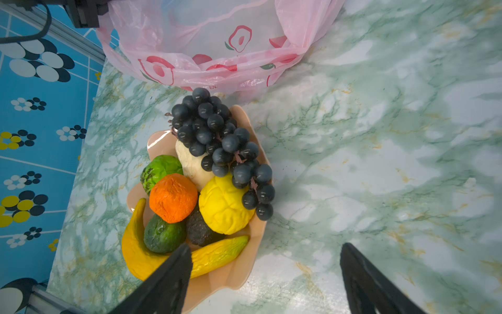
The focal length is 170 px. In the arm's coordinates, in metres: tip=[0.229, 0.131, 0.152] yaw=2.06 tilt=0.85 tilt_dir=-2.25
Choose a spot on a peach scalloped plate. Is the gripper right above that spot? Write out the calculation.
Peach scalloped plate: at (244, 260)
Where the gripper would land: (308, 230)
Offset right in the image ~ -0.061 m
Offset up in the image ~ -0.028 m
Image right, in the arm's axes = (cos(yaw), sin(yaw)) = (cos(2.06), sin(2.06)) = (-0.470, 0.883)
Image up, in the arm's axes = (-sin(yaw), cos(yaw)) = (-0.883, -0.470)
Move = offset right * image right + offset up * image up = -0.061 * (-0.470, 0.883) + (-0.028) * (-0.883, -0.470) = (0.053, -0.041) m
New position = tip + move = (0.229, 0.131) + (0.053, -0.041) = (0.282, 0.090) m
Length of the move = sqrt(0.053**2 + (-0.041)**2) = 0.067 m
Lined up (within 0.02 m)? 0.067 >= 0.02, so no
